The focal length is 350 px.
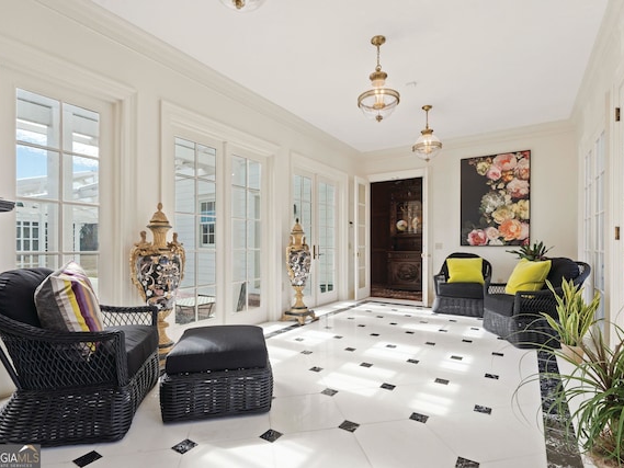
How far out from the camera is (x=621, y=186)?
2563 mm

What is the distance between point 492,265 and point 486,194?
1.11 meters

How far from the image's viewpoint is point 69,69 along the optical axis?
2532 mm

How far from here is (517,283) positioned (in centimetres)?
390

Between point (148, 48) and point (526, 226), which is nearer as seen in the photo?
point (148, 48)

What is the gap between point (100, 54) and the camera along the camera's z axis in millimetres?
2721

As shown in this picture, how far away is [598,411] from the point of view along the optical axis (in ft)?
3.89

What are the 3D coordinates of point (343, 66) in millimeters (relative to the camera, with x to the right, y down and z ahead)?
(306, -1603, 3349)

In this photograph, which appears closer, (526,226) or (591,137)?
(591,137)

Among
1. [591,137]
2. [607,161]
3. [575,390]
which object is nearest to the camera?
[575,390]

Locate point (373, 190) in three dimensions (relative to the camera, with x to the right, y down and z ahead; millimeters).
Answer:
(1460, -1039, 8284)

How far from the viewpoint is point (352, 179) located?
20.9ft

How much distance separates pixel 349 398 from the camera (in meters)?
2.33

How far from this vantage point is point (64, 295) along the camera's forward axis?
1.84 meters

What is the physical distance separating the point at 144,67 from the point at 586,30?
3642mm

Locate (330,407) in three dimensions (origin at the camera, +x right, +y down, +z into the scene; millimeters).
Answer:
(119, 1093, 2212)

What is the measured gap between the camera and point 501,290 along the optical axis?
4.94m

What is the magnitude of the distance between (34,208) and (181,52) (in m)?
1.76

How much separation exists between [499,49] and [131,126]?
322cm

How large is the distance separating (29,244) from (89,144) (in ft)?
2.86

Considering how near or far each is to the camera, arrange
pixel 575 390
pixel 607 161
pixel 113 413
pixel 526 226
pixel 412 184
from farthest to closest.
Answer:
pixel 412 184 > pixel 526 226 > pixel 607 161 > pixel 113 413 > pixel 575 390

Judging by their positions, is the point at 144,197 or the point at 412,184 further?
the point at 412,184

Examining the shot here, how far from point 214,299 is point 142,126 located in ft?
6.06
